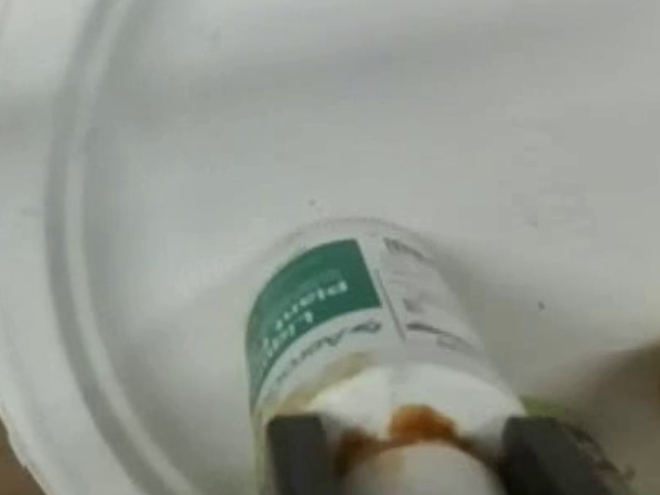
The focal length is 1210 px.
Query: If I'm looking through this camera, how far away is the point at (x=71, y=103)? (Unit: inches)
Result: It's roughly 8.2 in from the lens.
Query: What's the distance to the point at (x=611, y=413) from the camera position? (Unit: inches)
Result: It's 10.1 in away.
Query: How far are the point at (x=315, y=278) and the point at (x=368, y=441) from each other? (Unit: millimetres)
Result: ~49 mm
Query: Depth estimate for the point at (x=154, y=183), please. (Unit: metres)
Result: Estimated at 0.228 m.
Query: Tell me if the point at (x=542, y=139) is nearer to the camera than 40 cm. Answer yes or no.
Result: yes
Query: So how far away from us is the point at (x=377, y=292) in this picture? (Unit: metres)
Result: It's about 0.200 m away.
